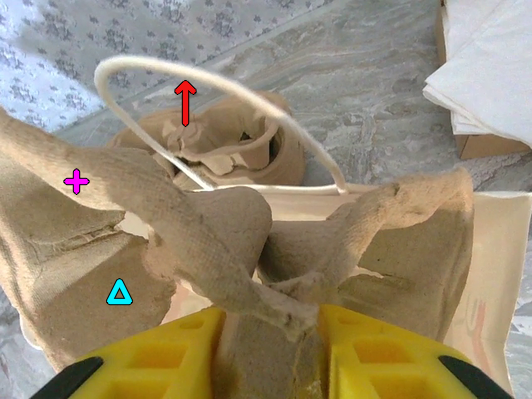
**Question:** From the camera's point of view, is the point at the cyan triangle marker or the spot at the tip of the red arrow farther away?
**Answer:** The spot at the tip of the red arrow, I'd say.

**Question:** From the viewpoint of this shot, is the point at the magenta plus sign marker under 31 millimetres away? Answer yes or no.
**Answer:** No.

